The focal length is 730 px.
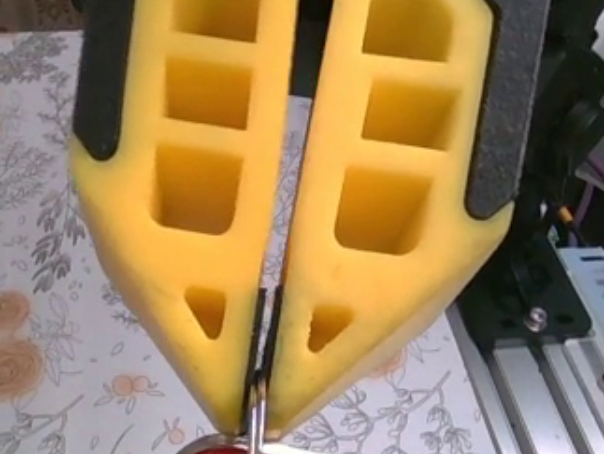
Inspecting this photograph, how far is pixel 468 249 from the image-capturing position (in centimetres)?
9.0

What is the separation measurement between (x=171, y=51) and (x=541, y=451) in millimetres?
356

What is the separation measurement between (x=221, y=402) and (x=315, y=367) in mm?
12

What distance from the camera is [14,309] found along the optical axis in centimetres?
41.3

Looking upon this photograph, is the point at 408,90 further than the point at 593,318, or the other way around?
the point at 593,318

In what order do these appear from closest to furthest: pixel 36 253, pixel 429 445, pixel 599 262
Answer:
pixel 429 445 < pixel 36 253 < pixel 599 262

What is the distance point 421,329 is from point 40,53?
0.572 meters

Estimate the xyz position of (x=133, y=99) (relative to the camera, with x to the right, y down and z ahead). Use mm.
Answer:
(-21, -16, 88)

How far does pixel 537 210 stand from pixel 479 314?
7.2 centimetres

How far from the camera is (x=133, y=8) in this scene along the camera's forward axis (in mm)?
90

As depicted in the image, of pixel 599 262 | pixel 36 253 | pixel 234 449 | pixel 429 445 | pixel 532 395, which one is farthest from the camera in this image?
pixel 599 262

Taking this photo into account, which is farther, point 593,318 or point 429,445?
point 593,318

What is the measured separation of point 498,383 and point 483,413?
0.083 ft

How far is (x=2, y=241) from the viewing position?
448mm

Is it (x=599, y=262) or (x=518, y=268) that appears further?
(x=599, y=262)

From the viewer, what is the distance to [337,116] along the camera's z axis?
9.0 centimetres

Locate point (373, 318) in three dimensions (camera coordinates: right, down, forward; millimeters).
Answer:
(8, 11, 88)

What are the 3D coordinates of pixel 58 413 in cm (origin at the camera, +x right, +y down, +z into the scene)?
(-12.8, 9.8, 37.1)

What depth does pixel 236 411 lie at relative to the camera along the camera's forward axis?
8.5 centimetres

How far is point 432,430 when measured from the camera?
0.388m

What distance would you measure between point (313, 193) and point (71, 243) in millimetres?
393

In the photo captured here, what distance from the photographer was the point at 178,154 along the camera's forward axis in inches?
3.51

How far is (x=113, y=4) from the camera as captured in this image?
90mm
